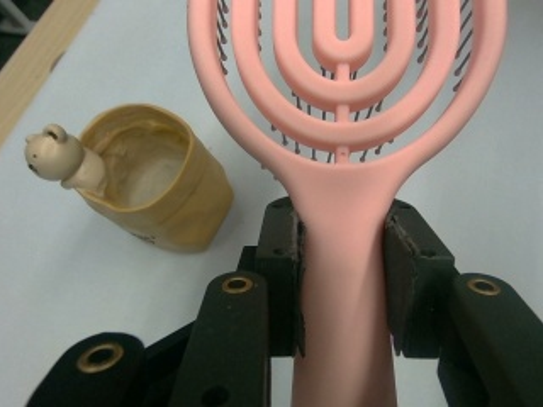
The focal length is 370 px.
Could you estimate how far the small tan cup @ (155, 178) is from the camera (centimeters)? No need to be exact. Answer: 27 centimeters
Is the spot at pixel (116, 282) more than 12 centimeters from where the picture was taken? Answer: Yes
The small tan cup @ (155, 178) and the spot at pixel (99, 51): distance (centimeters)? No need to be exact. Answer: 20 centimeters
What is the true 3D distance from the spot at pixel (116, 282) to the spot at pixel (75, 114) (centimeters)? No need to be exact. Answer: 18 centimeters
